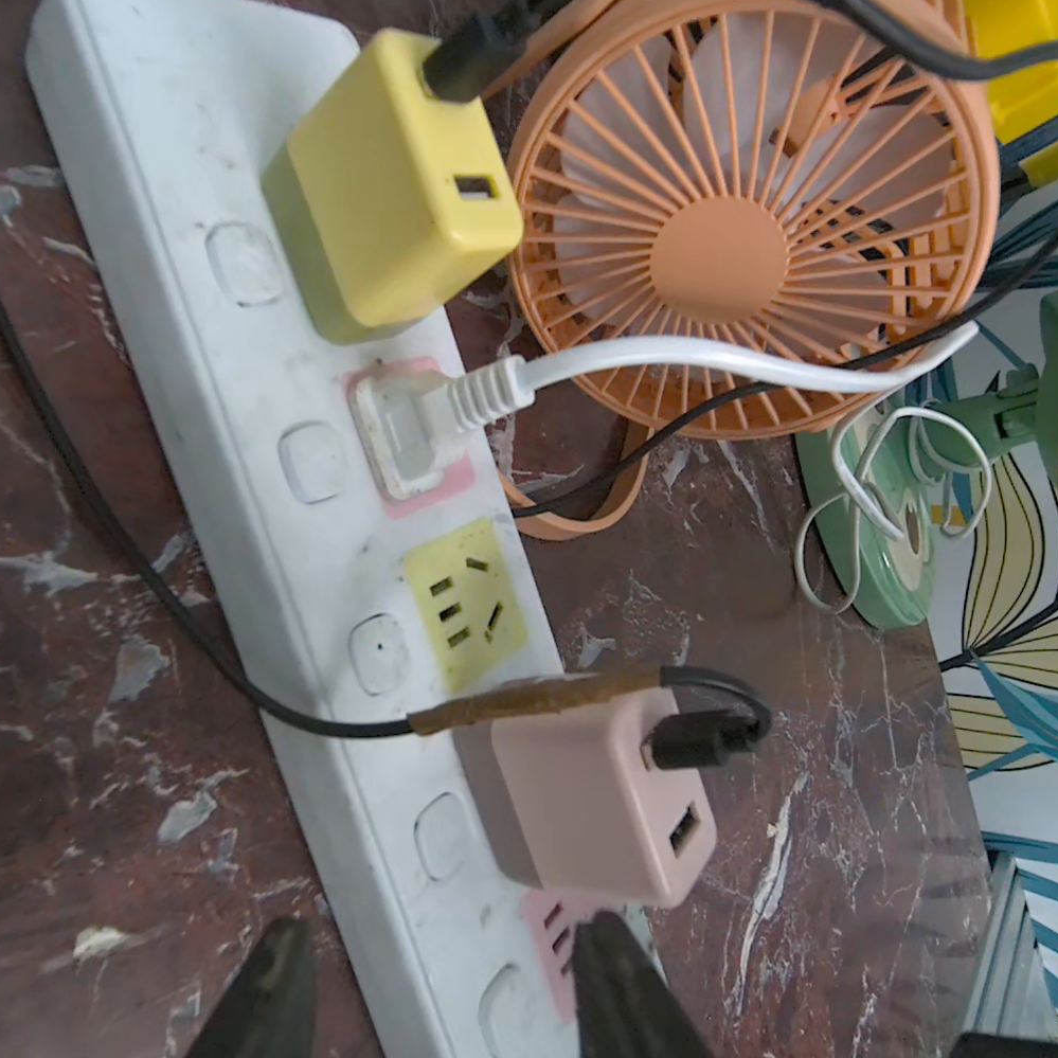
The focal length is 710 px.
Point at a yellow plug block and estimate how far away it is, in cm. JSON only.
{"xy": [384, 181], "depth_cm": 13.7}
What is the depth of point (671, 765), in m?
0.14
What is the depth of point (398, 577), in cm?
16.7
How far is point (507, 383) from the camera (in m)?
0.14
